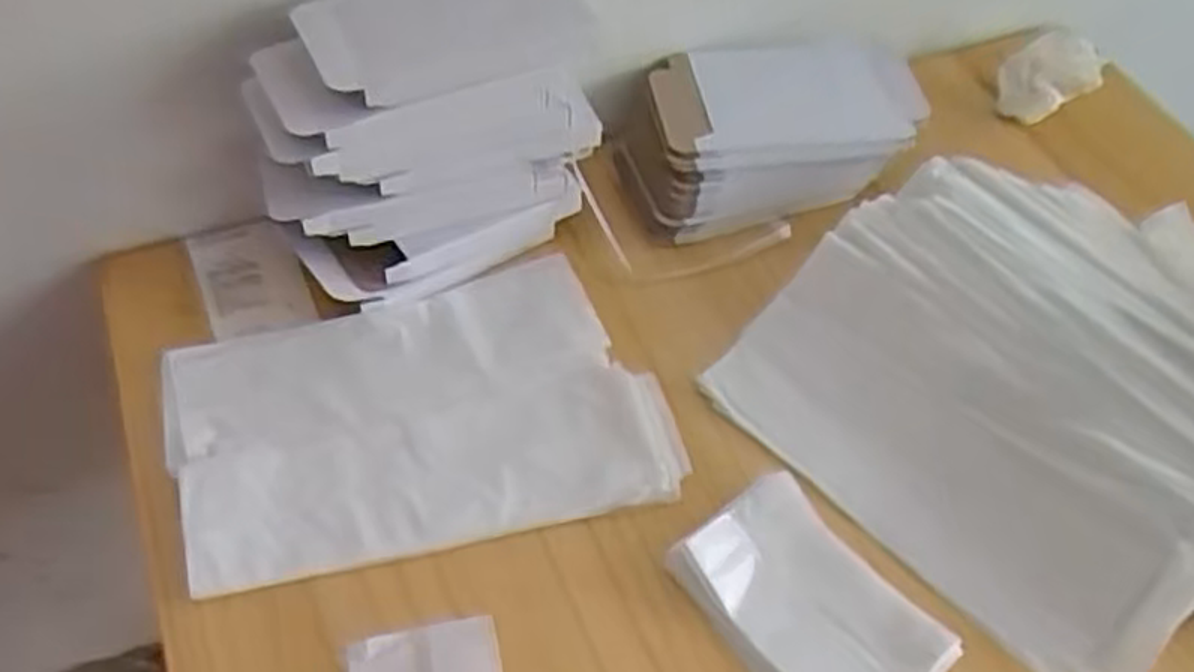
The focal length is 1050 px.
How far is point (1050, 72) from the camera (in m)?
0.759
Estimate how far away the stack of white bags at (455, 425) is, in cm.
58.9
